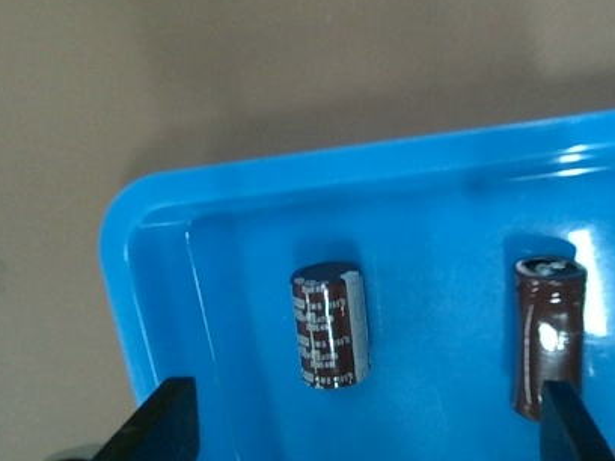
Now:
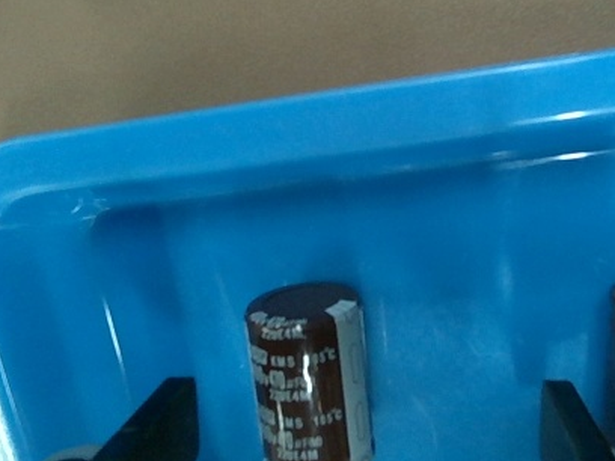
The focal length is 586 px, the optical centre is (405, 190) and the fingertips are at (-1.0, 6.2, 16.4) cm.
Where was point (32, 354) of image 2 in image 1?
[154, 308]
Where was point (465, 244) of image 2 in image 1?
[425, 236]
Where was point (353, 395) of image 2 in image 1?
[356, 329]
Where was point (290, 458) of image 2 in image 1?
[318, 367]
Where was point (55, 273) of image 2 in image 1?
[167, 255]
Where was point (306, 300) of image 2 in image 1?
[329, 270]
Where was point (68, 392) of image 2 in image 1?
[174, 332]
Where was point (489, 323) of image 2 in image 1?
[441, 284]
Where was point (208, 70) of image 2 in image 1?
[264, 128]
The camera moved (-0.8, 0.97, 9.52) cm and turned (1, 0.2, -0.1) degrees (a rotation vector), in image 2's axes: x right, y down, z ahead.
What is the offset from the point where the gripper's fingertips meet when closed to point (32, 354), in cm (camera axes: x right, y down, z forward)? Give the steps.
Match in image 1: (154, 308)
Lens distortion: small
With the camera's turn undone = (154, 308) rotated by (-1, -0.2, 0.1) degrees = (150, 318)
Parallax in x = 150 - 32 = 118 px
Pixels from centre = 150 - 405 = -255 px
Depth = (focal length * move right - pixels from centre * move ahead) / parallax = (586 * (-0.8) - (-255) * 9.52) / 118 = (-468.8 - (-2427.6)) / 118 = 1958.8 / 118 = 16.6 cm
Right of the camera = (x - centre x) * depth / focal length = (32 - 405) * 16.6 / 586 = -10.6 cm
Down from the camera = (y - centre y) * depth / focal length = (354 - 190) * 16.6 / 586 = 4.6 cm
From the fingertips = (right, down, depth) - fingertips = (-10.6, 4.6, 16.6) - (-1.0, 6.2, 16.4) = (-9.6, -1.6, 0.2) cm
Would closing now pinch that exact spot? no
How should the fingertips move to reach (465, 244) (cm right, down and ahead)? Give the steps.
Match in image 1: (425, 236)
Lens distortion: small
With the camera's turn undone = (425, 236) rotated by (-1, -0.2, 0.1) degrees = (423, 246)
Parallax in x = 423 - 465 = -42 px
Pixels from centre = 423 - 405 = 18 px
Depth = (focal length * move right - pixels from centre * move ahead) / parallax = (586 * (-0.8) - 18 * 9.52) / (-42) = (-468.8 - 171.36) / (-42) = -640.16 / (-42) = 15.2 cm
Right of the camera = (x - centre x) * depth / focal length = (465 - 405) * 15.2 / 586 = 1.6 cm
Down from the camera = (y - centre y) * depth / focal length = (244 - 190) * 15.2 / 586 = 1.4 cm
From the fingertips = (right, down, depth) - fingertips = (1.6, 1.4, 15.2) - (-1.0, 6.2, 16.4) = (2.6, -4.8, -1.2) cm
Would closing now pinch that exact spot? no
